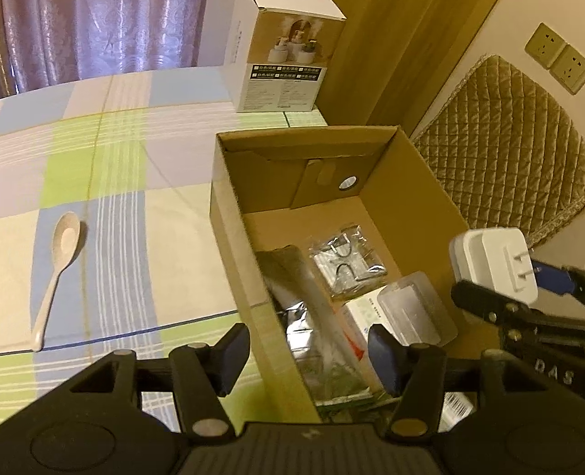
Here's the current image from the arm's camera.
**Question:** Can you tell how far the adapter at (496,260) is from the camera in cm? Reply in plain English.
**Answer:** 18.5 cm or so.

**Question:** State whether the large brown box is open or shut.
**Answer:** The large brown box is open.

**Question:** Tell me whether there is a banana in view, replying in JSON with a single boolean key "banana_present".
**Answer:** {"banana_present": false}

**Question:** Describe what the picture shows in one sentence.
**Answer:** A black gripper reaches over an open cardboard box holding various small items, on a table with a pale checked cloth and a light-coloured spoon to the left.

